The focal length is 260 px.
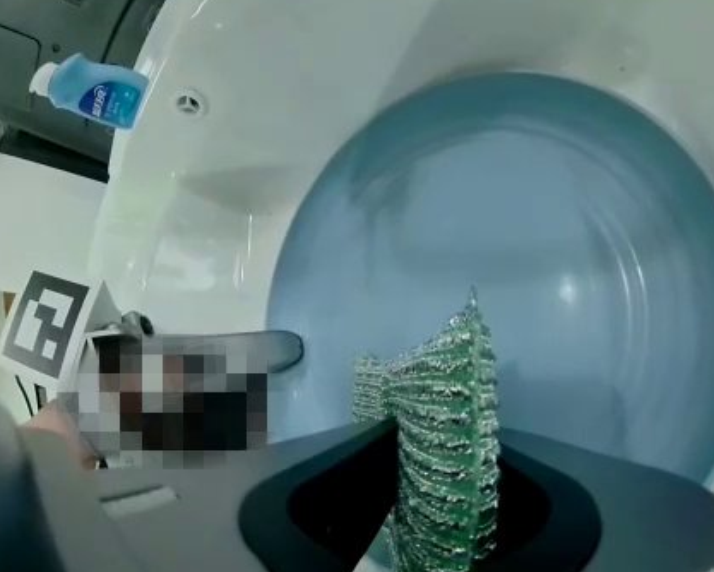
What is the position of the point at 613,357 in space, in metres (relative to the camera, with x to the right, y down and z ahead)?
(0.098, 0.028, 0.067)

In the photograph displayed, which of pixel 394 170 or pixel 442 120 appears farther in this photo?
pixel 394 170

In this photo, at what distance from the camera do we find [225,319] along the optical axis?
0.838 ft

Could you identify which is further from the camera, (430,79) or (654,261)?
(430,79)

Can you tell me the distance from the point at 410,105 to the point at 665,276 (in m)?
0.15

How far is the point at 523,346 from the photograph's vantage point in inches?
3.78

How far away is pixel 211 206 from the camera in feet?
0.81

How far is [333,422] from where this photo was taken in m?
0.17

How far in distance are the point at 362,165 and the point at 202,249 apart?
0.18m

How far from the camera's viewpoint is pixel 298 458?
0.07m

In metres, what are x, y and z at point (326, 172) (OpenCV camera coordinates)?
(-0.024, -0.080, 0.178)

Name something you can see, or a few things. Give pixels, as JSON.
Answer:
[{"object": "green woven mesh scrubber", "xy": [444, 423]}]

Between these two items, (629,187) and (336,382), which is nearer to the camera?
(629,187)

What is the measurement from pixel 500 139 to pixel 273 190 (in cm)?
18.7

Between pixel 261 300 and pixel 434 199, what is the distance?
182 millimetres

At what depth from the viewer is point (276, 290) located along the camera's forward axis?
0.20 meters

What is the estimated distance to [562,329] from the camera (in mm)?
84

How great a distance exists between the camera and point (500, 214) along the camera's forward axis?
110mm
